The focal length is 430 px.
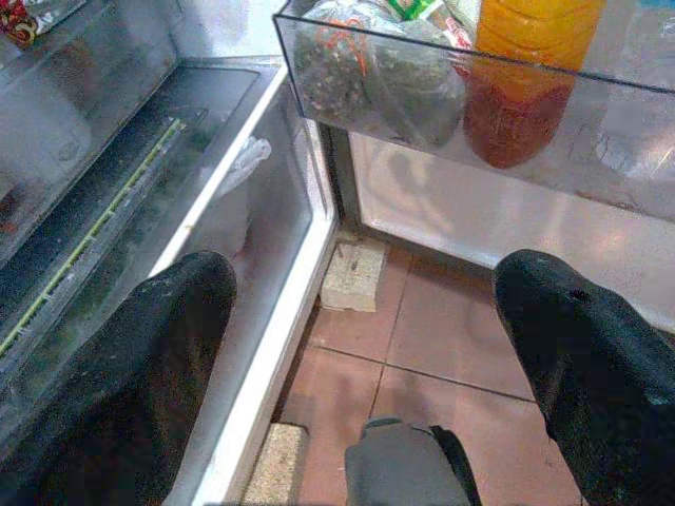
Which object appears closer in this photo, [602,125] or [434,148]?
[602,125]

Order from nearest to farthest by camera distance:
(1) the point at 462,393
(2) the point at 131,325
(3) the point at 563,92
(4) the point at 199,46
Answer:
(2) the point at 131,325 < (3) the point at 563,92 < (4) the point at 199,46 < (1) the point at 462,393

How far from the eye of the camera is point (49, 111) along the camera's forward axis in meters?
0.361

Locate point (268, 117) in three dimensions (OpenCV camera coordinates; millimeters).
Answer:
(-75, -143, 452)

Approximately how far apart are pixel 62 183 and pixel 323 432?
45.1 cm

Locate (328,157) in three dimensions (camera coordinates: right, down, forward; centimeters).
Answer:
(-1.6, -13.4, 60.0)

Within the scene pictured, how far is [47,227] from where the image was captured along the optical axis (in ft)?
1.257

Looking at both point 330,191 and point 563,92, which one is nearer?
point 563,92

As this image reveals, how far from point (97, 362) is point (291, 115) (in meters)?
0.482

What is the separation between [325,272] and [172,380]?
65.8 centimetres

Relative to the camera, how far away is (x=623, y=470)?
0.199 ft

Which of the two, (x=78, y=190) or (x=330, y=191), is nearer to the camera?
(x=78, y=190)

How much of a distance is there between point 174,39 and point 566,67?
0.411 meters

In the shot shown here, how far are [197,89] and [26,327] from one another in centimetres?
29.8

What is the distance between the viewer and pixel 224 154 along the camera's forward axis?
1.366 ft

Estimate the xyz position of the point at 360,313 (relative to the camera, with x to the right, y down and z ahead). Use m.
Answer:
(0.033, 0.098, 0.712)

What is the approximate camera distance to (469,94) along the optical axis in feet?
0.952

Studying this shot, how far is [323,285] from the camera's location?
728mm

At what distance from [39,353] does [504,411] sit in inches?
22.20

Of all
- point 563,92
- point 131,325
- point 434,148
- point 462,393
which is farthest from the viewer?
point 462,393

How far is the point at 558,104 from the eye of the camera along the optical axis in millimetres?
266

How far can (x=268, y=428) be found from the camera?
0.589 metres

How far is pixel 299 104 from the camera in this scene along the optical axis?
377mm
